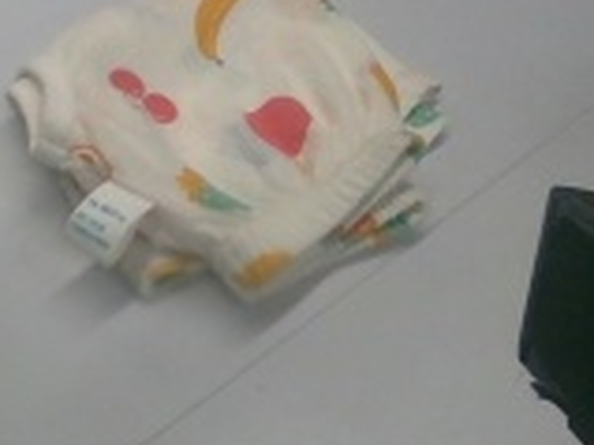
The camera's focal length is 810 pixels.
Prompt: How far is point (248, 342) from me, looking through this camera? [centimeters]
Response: Roughly 27.3 cm.

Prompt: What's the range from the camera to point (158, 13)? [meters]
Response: Roughly 0.344 m from the viewpoint.

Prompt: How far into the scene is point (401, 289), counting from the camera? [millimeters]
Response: Its depth is about 300 mm.

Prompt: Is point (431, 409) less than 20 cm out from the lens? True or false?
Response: false

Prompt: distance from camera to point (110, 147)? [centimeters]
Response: Close to 27.6 cm.

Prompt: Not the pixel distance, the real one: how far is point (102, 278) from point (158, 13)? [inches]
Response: They're about 4.9 in apart.

